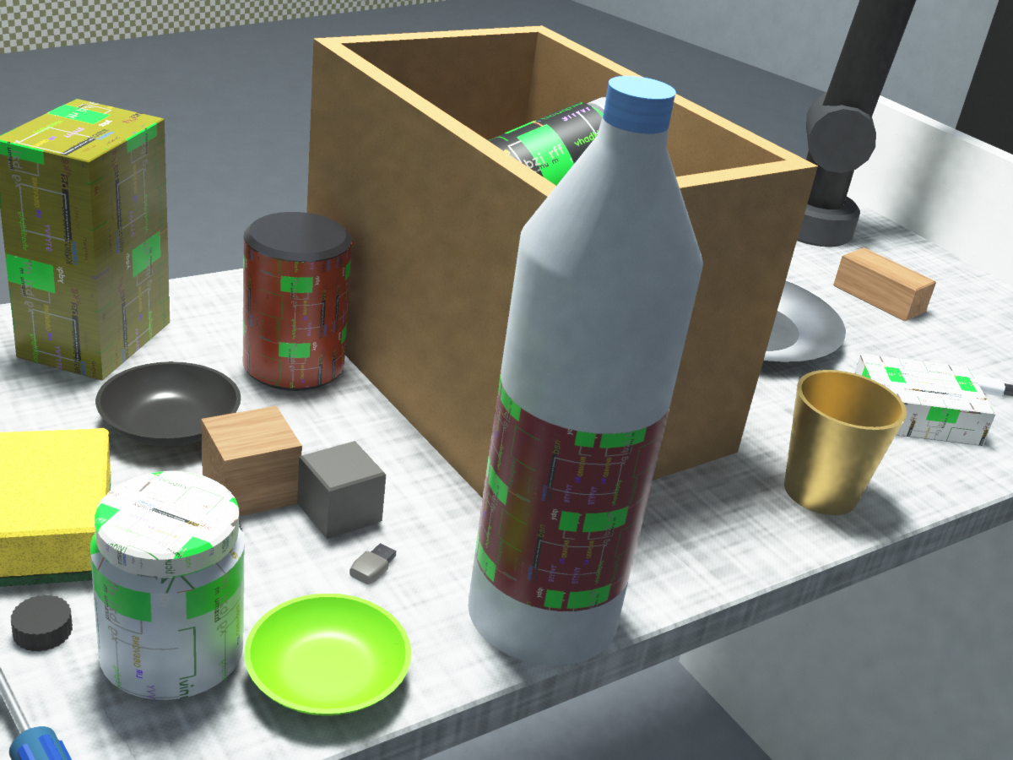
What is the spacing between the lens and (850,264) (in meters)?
1.09

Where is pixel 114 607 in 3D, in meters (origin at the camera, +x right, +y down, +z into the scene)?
(-0.186, 0.108, 0.555)

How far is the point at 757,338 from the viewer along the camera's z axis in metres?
0.79

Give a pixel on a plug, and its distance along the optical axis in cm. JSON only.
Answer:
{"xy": [372, 564], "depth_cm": 68.2}

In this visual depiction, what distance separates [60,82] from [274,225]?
3.04 metres

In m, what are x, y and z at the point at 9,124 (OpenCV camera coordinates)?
(-1.350, -0.694, 3.183)

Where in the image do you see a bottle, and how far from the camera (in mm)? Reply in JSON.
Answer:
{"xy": [585, 388], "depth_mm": 549}

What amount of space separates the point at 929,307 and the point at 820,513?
1.265 ft

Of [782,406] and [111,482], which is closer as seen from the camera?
[111,482]

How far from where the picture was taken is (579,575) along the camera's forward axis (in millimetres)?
610

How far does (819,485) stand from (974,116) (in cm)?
326.6

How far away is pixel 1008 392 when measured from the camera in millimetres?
963

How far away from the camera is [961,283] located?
1.15 metres

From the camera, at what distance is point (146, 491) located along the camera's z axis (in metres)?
0.57

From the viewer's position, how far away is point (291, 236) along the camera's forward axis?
2.641ft

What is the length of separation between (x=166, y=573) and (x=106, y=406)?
10.26 inches

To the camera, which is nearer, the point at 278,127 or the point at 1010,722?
the point at 1010,722

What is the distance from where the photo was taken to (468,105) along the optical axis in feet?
3.00

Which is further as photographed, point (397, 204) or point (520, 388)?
point (397, 204)
